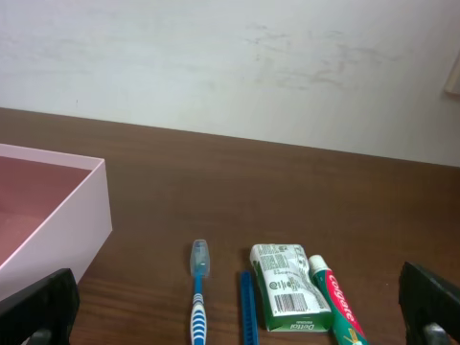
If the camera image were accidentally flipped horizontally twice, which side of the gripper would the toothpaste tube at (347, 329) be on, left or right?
right
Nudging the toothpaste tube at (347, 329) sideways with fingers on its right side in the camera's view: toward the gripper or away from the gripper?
toward the gripper
